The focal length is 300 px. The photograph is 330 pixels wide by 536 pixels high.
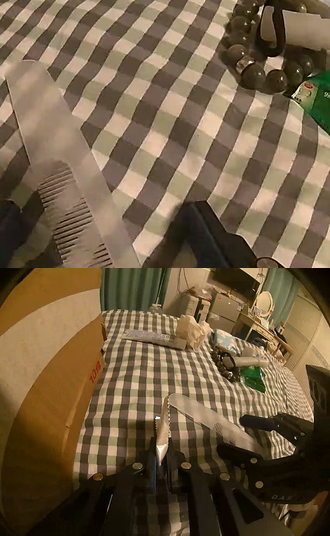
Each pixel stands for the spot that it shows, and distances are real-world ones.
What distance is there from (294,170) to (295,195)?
1.1 centimetres

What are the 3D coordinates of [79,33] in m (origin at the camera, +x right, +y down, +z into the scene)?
(-0.046, -0.057, 0.156)

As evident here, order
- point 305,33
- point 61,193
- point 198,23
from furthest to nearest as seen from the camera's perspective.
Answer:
point 198,23 → point 305,33 → point 61,193

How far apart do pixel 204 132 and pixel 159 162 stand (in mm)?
24

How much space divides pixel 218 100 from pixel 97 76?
6.0cm

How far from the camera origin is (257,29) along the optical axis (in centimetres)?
15.7

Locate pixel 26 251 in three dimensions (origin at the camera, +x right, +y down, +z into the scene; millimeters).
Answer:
(-52, 47, 99)

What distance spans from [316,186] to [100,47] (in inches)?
5.04

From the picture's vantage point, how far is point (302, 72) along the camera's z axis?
0.469 feet

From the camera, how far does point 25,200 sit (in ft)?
0.362

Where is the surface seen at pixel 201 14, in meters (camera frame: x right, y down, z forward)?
(0.024, -0.071, 0.167)

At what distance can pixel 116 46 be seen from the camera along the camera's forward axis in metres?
0.151

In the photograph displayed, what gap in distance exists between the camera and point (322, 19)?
138mm

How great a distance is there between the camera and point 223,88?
0.465 feet

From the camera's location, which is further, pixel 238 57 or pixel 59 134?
pixel 238 57

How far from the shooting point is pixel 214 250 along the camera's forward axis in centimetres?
8.6

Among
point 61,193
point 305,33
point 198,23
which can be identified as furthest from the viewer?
point 198,23

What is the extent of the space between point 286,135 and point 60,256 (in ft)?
0.361

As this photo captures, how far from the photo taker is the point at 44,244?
0.102m

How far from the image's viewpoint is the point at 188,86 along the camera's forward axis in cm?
14.1

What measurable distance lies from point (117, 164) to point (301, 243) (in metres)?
0.085

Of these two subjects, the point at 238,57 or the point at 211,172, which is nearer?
the point at 211,172

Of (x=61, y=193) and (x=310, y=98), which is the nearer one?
(x=61, y=193)
